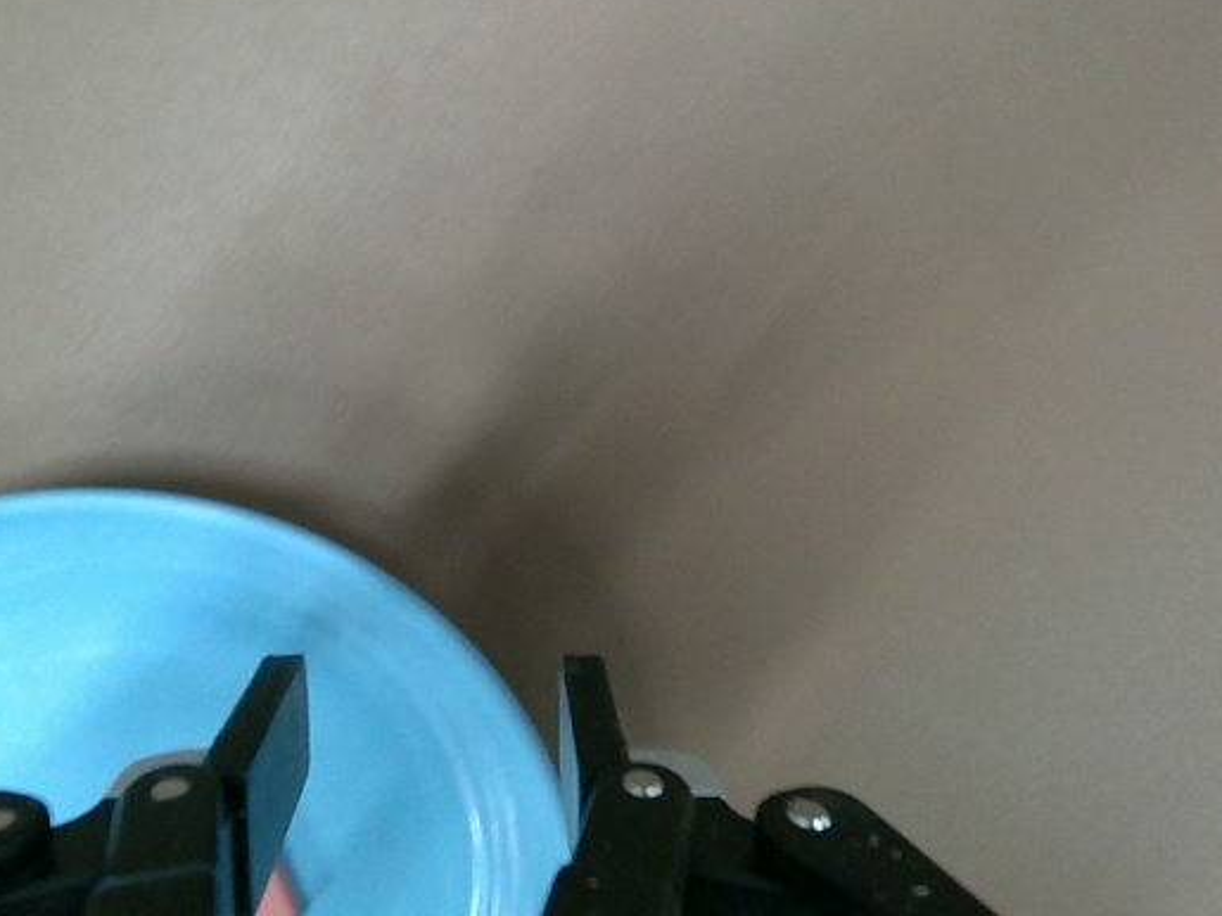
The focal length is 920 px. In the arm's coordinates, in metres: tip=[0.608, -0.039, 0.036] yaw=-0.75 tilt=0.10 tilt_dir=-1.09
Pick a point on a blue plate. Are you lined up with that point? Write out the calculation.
Blue plate: pixel (36, 641)
Going straight down, the gripper lands at: (427, 645)
Offset right in the picture ≈ -0.082 m
Offset up in the picture ≈ 0.000 m
Picture right, in the arm's axes = (cos(yaw), sin(yaw)) = (cos(-0.75), sin(-0.75)) = (0.732, -0.682)
Picture up, in the arm's axes = (-sin(yaw), cos(yaw)) = (0.682, 0.732)
Move = offset right × picture right + offset up × picture up = -0.082 × (0.732, -0.682) + 0.000 × (0.682, 0.732) = (-0.060, 0.056) m
New position = tip + move = (0.608, -0.039) + (-0.060, 0.056) = (0.548, 0.017) m
Length of the move = √((-0.060)² + 0.056²) = 0.082 m
Lined up (within 0.02 m)? 0.082 ≥ 0.02, so no
